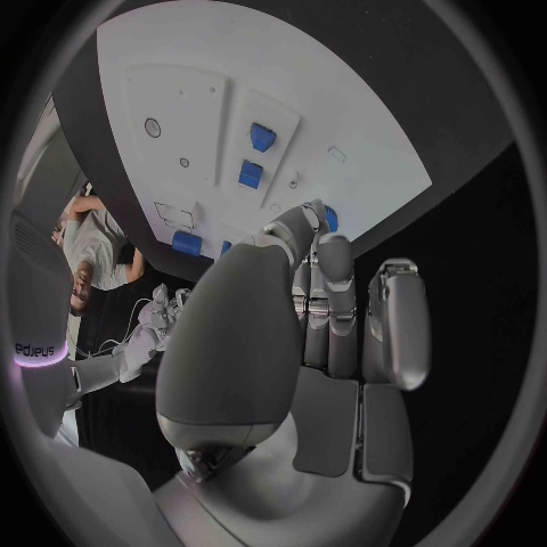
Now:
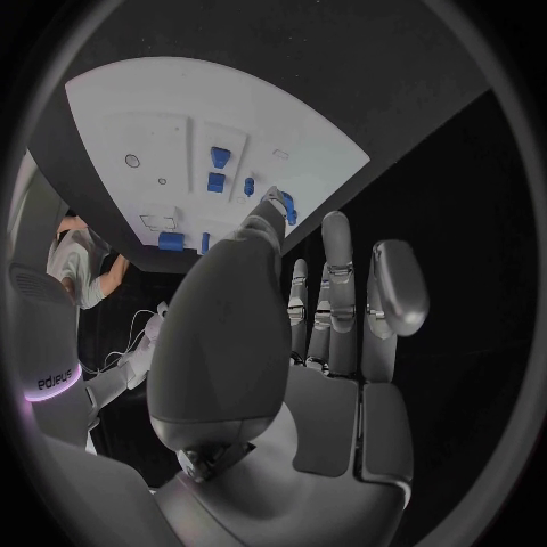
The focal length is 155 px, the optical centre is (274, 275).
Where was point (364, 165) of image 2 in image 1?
[425, 189]
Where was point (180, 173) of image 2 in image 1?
[207, 155]
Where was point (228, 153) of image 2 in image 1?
[273, 135]
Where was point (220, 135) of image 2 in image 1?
[266, 108]
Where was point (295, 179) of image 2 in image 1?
[346, 192]
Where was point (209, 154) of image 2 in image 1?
[247, 133]
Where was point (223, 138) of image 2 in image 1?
[270, 113]
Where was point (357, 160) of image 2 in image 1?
[419, 181]
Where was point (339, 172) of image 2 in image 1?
[396, 193]
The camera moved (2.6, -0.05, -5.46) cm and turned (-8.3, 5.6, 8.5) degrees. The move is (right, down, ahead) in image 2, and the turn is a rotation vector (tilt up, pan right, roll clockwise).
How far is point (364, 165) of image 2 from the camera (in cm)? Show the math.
In image 1: (425, 189)
Lens distortion: too large to triangulate
Depth ≈ 18.6 cm
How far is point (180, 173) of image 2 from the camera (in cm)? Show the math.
In image 1: (207, 155)
Lens distortion: too large to triangulate
Depth ≈ 17.5 cm
